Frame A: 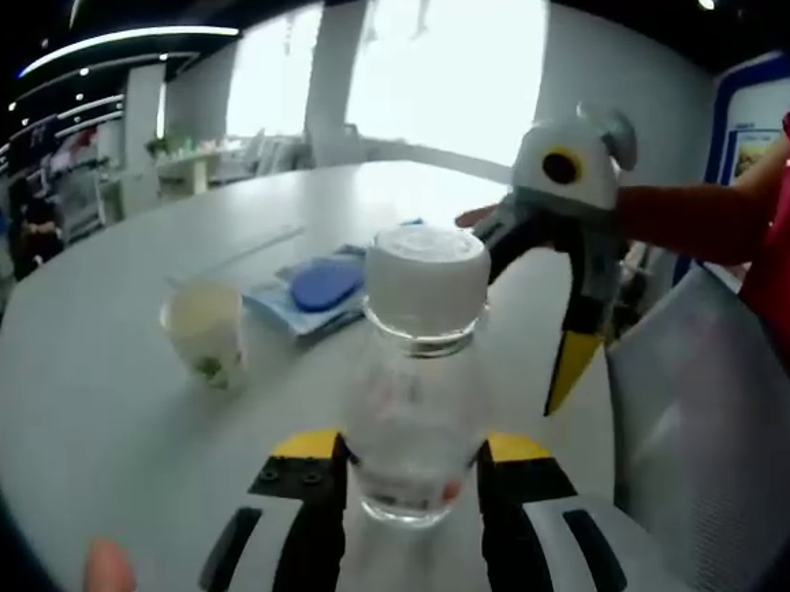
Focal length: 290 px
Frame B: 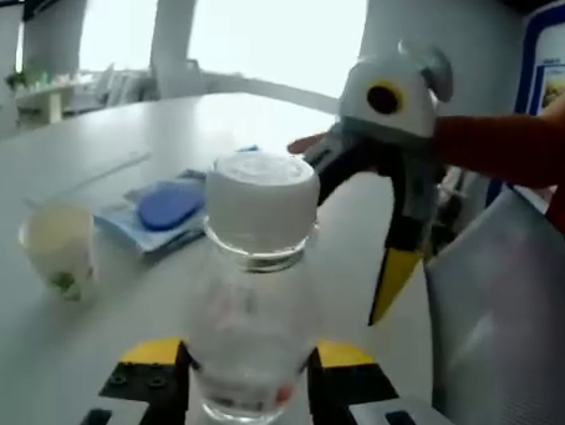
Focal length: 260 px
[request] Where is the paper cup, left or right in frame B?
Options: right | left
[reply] left
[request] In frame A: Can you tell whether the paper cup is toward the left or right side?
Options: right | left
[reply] left
